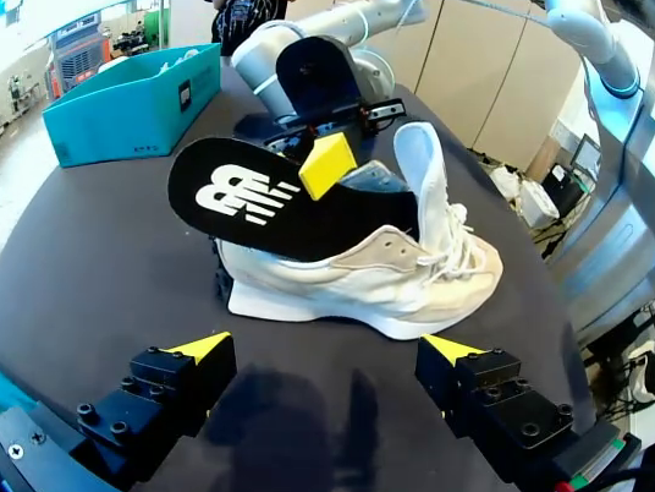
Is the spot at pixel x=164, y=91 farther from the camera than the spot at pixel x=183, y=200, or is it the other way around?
That's the spot at pixel x=164, y=91.
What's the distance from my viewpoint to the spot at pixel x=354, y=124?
18.2 centimetres, roughly.
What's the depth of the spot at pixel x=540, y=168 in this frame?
209.5 centimetres.
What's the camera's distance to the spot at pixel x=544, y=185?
191.2 centimetres or so.
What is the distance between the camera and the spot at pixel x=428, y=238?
18.5 centimetres.
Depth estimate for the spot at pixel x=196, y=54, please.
It's about 35.2 centimetres away.
